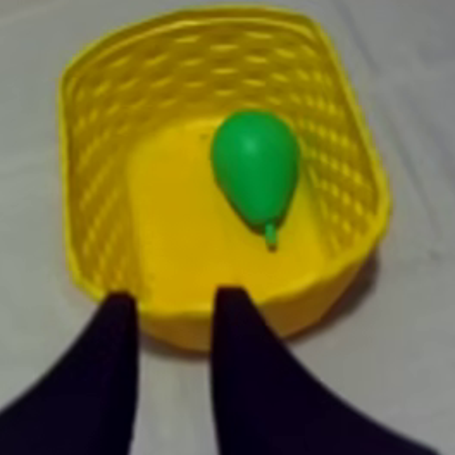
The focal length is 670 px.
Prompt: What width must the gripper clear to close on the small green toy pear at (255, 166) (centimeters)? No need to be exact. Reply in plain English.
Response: Maybe 6 cm.

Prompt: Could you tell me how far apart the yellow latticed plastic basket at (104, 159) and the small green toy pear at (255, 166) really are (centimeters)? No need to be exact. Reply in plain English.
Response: About 11 cm, straight-line.

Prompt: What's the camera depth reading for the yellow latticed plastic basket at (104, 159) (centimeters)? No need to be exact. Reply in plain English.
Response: I'd estimate 46 cm.

